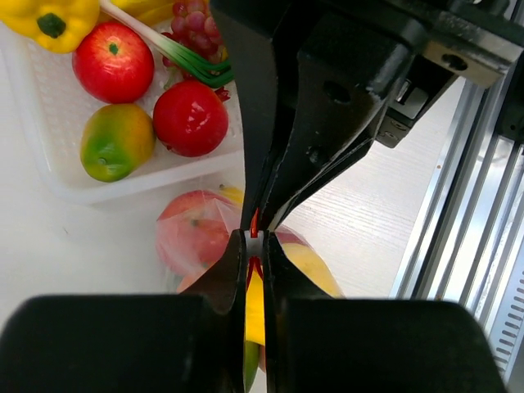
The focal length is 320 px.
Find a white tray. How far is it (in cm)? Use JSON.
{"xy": [122, 184], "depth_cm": 27.8}
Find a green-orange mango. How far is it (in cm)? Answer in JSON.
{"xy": [116, 141], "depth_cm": 28.0}
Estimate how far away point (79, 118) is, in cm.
33.0
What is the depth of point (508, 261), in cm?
39.0
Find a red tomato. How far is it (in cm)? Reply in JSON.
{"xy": [190, 117], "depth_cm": 31.2}
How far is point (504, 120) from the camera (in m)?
0.391
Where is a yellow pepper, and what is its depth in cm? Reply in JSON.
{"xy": [51, 20], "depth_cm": 26.7}
